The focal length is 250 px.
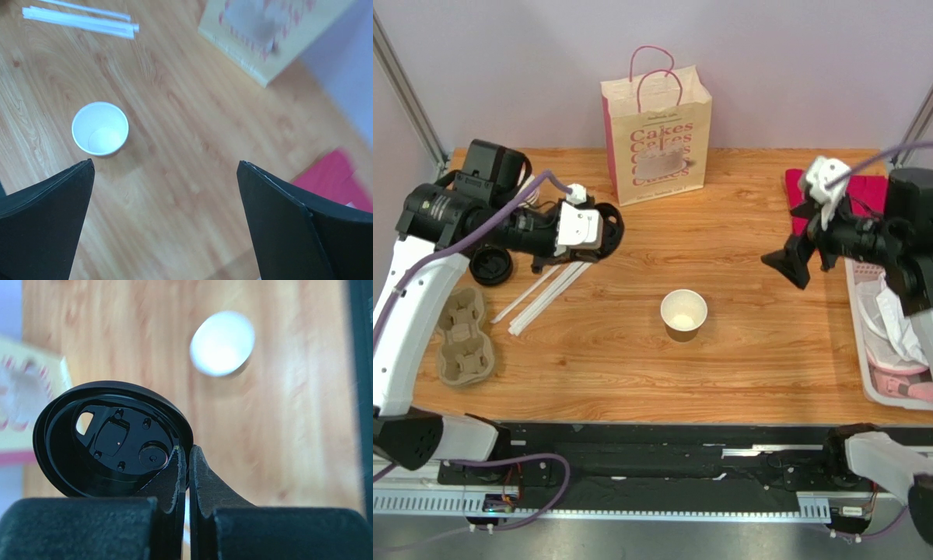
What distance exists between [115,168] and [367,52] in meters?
0.54

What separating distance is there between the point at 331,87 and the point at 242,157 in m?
0.28

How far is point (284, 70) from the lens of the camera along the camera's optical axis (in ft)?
1.95

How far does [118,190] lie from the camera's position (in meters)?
0.45

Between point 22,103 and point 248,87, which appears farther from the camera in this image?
point 248,87

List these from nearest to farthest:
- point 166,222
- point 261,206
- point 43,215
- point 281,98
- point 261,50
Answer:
point 43,215, point 261,206, point 166,222, point 261,50, point 281,98

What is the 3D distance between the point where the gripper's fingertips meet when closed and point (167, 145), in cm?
34.4

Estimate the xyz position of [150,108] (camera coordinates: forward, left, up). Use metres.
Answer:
(0.507, 0.075, 0.064)

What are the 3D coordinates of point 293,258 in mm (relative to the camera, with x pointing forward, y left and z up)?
(88, -36, -41)

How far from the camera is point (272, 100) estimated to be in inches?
22.28

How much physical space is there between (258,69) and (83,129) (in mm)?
395

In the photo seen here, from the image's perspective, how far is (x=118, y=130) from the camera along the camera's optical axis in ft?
1.40

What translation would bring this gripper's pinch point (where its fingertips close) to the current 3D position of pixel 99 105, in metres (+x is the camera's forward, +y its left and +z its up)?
(0.243, 0.127, 0.073)

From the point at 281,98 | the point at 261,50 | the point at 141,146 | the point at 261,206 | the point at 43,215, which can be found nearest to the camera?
the point at 43,215

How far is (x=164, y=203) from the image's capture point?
46.0cm

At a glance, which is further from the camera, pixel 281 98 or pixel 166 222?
pixel 281 98

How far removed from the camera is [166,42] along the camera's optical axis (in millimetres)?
559

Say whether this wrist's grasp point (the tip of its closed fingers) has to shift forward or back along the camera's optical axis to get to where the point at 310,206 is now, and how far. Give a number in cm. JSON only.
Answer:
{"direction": "back", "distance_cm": 6.4}

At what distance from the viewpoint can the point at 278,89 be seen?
0.58 metres

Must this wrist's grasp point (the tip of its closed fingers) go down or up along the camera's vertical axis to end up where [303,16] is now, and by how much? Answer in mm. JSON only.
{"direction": "up", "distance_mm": 219}

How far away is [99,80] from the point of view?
50.3 centimetres

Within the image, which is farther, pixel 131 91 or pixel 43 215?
pixel 131 91

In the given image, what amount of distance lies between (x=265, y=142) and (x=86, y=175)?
455mm

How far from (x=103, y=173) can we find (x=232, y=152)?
0.841ft

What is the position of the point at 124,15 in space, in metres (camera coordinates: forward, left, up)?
(0.558, 0.143, 0.285)

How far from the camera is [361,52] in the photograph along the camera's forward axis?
1.722 ft

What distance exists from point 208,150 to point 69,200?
0.41 m
